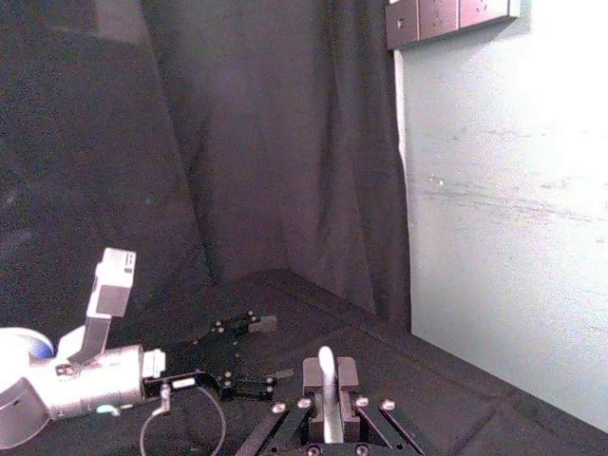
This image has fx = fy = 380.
From the viewpoint of this photo, pixel (199, 351) is 0.405 metres away.
From the viewpoint of this photo, pixel (574, 337) is 0.680 metres away.
From the viewpoint of this photo, pixel (581, 208) is 0.619 metres away.
From the viewpoint of this photo, pixel (441, 330) is 0.935 metres away.
From the viewpoint of this photo, pixel (18, 247) is 0.678 metres away.
From the viewpoint of this photo, pixel (360, 44) is 0.813 metres away.
The camera sees pixel (90, 356) at a depth of 0.338 metres.
Pixel (441, 330) lies at a distance from pixel (90, 356) of about 0.816 metres.
